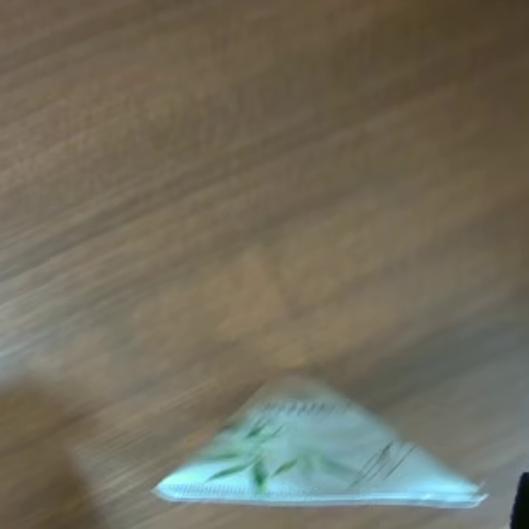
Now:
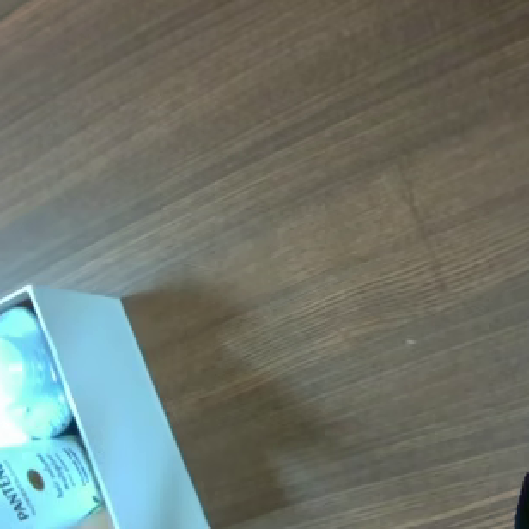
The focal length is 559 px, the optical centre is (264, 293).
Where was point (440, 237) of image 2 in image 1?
[311, 318]
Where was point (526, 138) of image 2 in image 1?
[390, 214]
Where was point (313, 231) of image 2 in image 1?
[174, 313]
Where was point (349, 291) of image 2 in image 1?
[217, 380]
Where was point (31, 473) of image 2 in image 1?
out of view
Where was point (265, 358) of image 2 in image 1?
[125, 462]
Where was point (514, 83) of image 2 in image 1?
[375, 157]
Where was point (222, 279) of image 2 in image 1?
[68, 372]
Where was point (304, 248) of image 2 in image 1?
[165, 333]
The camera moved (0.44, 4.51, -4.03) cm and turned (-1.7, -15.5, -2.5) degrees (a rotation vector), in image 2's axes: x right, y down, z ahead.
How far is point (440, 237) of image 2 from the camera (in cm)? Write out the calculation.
Match in image 1: (311, 318)
Lens distortion: small
Corrected for the turn = (311, 318) rotated by (1.7, 15.5, 2.5) degrees = (470, 308)
Shift in y = 308 − 237 = 71 px
Pixels from centre = 308 − 293 = 15 px
Depth = (focal length × move down − pixels from centre × move ahead) / shift = (559 × 4.51 − 15 × (-4.03)) / 71 = (2521.09 − (-60.45)) / 71 = 2581.54 / 71 = 36.4 cm
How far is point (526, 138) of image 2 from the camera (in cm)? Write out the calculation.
Match in image 1: (390, 214)
Lens distortion: small
Corrected for the turn = (390, 214) rotated by (1.7, 15.5, 2.5) degrees = (569, 197)
Shift in y = 197 − 138 = 59 px
Pixels from centre = 197 − 293 = -96 px
Depth = (focal length × move down − pixels from centre × move ahead) / shift = (559 × 4.51 − (-96) × (-4.03)) / 59 = (2521.09 − 386.88) / 59 = 2134.21 / 59 = 36.2 cm
